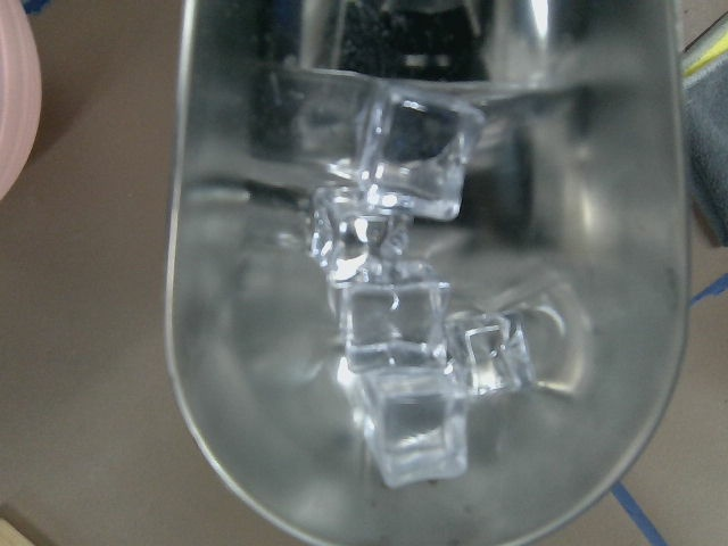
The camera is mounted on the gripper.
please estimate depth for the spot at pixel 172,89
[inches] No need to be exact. Roughly 12 in from the viewpoint.
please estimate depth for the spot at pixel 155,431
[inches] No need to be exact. Somewhere near 14 in.
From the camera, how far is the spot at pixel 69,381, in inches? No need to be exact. Somewhere near 13 in.
